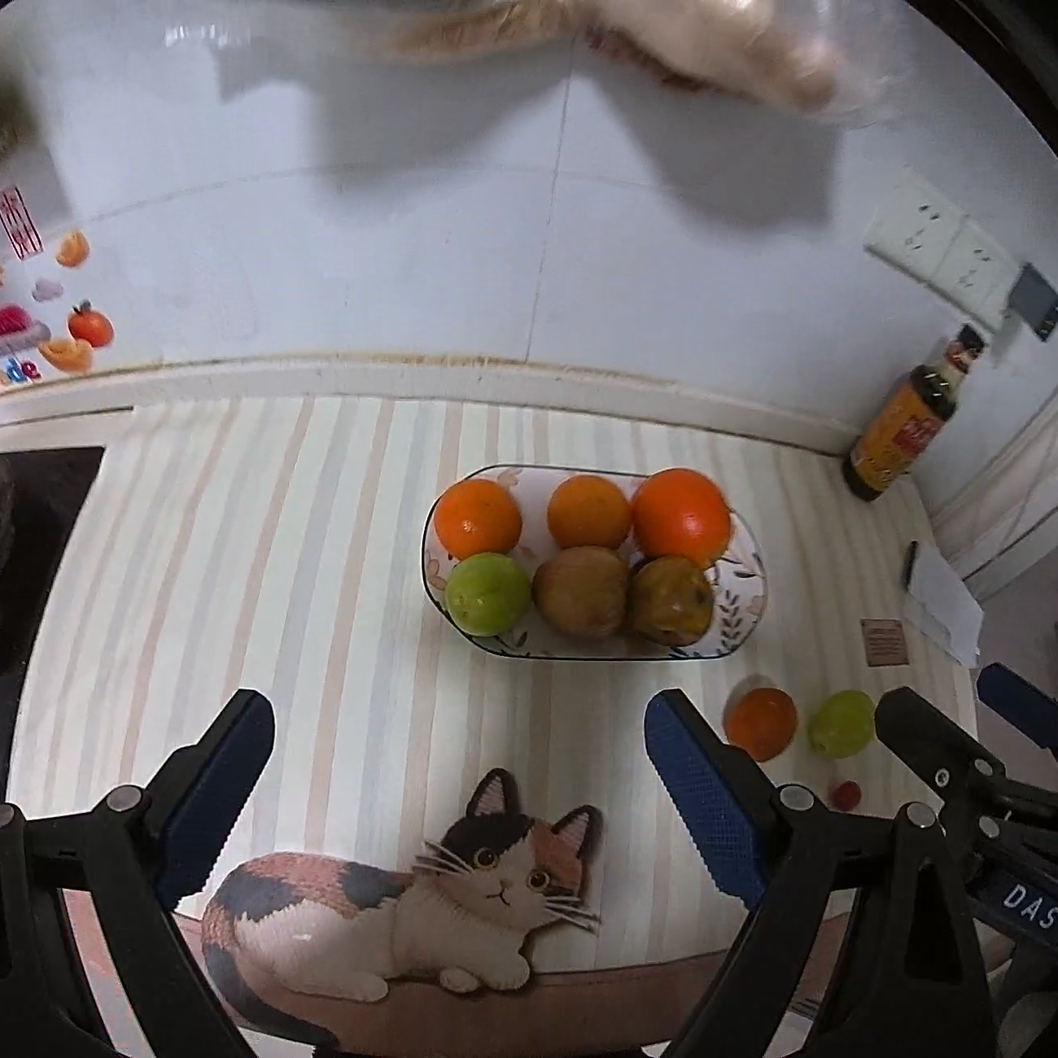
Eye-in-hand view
Out of the patterned plate @ 736,578 and the green apple @ 487,592, which one is the farther away?

patterned plate

Across, is the green apple @ 487,592 bigger than 9 centimeters? Return a boolean.

False

Compute the norm of the vector from the patterned plate @ 736,578 to the green apple @ 487,592. [centimeters] Leave out the unit.

21.9

